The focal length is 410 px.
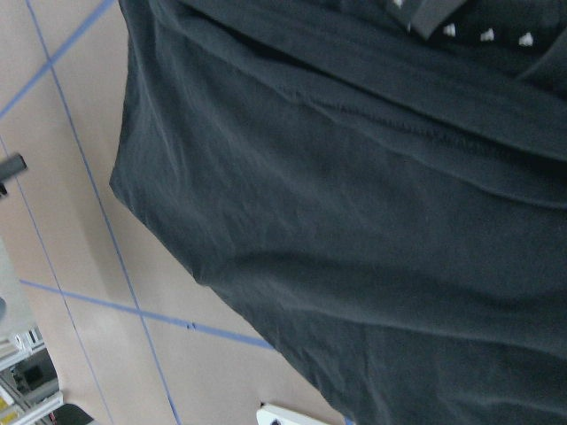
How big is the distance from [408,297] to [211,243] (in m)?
0.23

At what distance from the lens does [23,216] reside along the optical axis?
3.179 feet

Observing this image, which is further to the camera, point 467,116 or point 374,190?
point 374,190

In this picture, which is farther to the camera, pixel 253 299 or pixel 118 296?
pixel 118 296

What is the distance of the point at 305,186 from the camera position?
0.33 meters

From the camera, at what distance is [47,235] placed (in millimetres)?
890

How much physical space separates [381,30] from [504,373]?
0.23 metres

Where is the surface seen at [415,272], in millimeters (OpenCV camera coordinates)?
(89, 42, 281)

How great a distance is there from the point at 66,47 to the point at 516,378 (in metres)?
0.61

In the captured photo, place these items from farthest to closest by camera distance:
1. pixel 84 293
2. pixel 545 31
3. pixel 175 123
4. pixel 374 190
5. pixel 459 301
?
pixel 84 293
pixel 175 123
pixel 374 190
pixel 459 301
pixel 545 31

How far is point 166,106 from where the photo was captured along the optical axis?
1.377ft

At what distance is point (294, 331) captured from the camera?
404 millimetres

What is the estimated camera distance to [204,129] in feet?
1.30

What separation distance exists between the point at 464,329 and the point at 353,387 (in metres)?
0.14

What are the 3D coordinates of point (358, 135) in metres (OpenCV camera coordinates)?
(0.051, -0.052, 0.281)

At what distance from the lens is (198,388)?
0.61 metres

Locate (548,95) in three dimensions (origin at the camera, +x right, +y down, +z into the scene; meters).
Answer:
(0.129, -0.057, 0.200)

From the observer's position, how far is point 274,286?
0.39m

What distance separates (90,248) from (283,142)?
0.54 metres

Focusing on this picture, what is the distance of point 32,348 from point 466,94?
78.27 inches

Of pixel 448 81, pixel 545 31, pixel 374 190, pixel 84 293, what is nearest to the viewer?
pixel 545 31

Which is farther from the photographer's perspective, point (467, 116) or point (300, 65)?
point (300, 65)

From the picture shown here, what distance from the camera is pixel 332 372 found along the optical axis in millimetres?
380
